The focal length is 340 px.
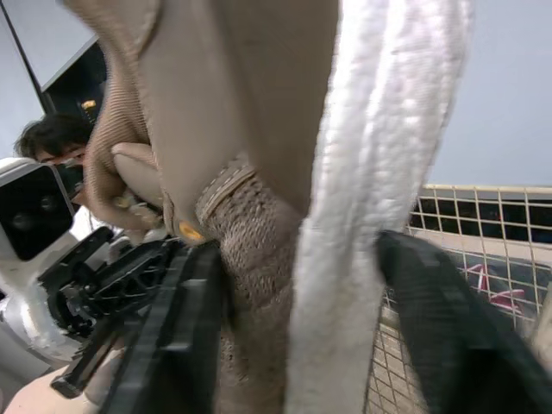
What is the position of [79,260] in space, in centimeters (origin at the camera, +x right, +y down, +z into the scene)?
(-9.8, 2.4, 17.0)

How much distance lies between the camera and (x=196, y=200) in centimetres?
9.1

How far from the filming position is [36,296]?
0.17 m

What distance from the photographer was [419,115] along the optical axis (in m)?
0.09

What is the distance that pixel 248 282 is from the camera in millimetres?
90

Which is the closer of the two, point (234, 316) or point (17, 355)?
point (234, 316)

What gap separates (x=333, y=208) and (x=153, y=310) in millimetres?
50

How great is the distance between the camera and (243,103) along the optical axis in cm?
8.0

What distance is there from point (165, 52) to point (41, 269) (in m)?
0.15

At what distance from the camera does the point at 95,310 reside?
15.8cm

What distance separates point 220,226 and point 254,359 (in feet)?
0.13

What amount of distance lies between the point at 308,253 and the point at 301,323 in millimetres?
21

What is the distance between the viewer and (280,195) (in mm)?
87

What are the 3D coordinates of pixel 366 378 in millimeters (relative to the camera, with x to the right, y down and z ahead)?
(31, 56, 114)

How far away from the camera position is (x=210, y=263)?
0.08m

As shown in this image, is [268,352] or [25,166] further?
[25,166]

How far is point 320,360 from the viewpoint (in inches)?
3.99

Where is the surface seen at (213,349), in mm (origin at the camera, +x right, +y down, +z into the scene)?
(-14, 31, 77)

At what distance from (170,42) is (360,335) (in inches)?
3.88

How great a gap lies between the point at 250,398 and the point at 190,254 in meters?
0.05

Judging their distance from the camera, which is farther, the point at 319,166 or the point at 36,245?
the point at 36,245
